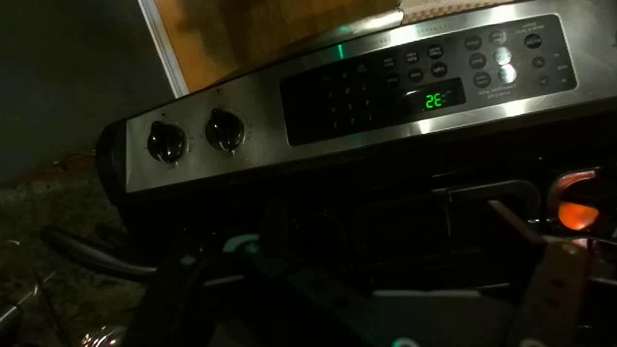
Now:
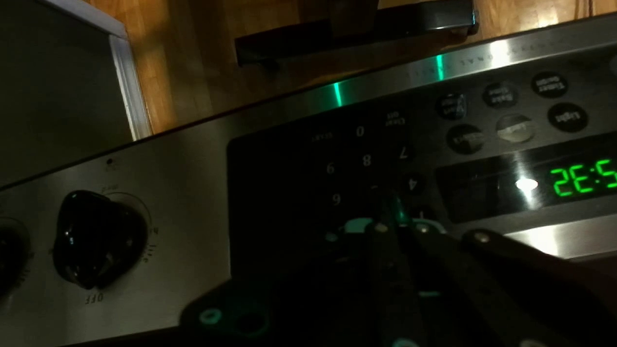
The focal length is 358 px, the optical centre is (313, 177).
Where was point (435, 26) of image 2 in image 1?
out of view
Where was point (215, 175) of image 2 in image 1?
[275, 98]
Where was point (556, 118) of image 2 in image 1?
[434, 70]
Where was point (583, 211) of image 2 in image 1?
[434, 113]
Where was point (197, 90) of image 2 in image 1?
out of view
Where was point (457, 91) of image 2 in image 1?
[391, 54]
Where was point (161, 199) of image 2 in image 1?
[250, 110]
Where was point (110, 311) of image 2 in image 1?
[237, 160]
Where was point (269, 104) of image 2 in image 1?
[298, 58]
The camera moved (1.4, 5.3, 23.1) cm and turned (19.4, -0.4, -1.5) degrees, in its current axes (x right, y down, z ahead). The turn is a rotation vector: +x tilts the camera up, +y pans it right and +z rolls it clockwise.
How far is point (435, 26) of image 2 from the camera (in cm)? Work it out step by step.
Match in image 1: out of view, so can't triangulate
Depth ≈ 88.8 cm
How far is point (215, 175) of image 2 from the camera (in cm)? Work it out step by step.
Match in image 1: (275, 98)
Lens distortion: small
With the camera's turn undone = (275, 98) rotated by (-19.4, 0.4, 1.5) degrees = (279, 220)
Disparity in x = 279 - 215 = 64 px
Pixels from centre = 279 - 313 = -34 px
Depth = (focal length × move right - pixels from centre × move ahead) / disparity = (358 × 1.4 - (-34) × 23.1) / 64 = (501.2 - (-785.4)) / 64 = 1286.6 / 64 = 20.1 cm
